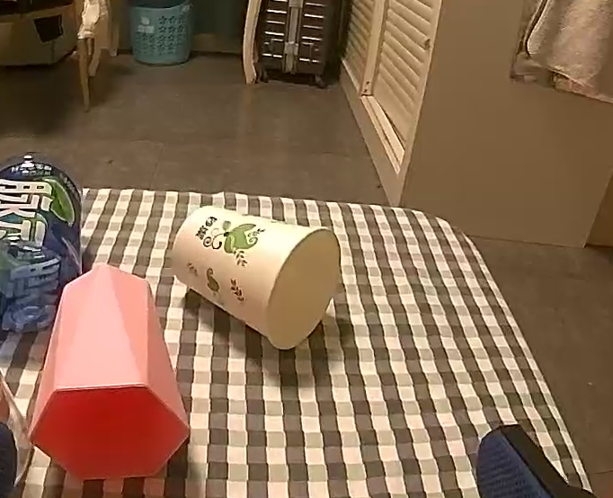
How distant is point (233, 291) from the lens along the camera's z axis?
29.9 cm

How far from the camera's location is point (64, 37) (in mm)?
2227

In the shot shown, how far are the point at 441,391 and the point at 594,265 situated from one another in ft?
4.64

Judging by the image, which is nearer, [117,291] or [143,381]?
[143,381]

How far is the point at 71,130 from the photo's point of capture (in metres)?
1.77

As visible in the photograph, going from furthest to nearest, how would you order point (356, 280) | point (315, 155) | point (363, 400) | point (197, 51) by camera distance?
point (197, 51)
point (315, 155)
point (356, 280)
point (363, 400)

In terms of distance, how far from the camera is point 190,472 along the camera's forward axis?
241 millimetres

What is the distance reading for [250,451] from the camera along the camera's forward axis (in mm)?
257

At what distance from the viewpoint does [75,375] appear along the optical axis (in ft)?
0.67

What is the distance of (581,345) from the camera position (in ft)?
3.91

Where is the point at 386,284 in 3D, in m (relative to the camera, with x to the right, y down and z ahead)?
(0.057, 0.025, 0.386)

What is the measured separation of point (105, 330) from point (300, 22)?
222.8cm

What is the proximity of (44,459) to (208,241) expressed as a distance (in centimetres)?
15.0

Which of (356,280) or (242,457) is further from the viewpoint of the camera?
(356,280)

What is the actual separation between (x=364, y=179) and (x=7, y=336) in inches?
58.39

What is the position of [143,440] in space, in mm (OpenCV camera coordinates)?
(-69, 82, 220)

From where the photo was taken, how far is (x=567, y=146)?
1.34m

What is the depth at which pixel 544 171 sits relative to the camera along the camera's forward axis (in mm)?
1376

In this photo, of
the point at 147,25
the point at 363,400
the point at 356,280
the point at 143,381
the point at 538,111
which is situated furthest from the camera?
the point at 147,25

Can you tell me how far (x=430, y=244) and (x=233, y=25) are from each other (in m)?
2.37

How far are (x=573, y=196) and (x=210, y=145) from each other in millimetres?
1142

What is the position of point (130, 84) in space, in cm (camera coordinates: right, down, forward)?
(-73.5, -70.8, 220.2)

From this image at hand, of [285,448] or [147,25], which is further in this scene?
[147,25]
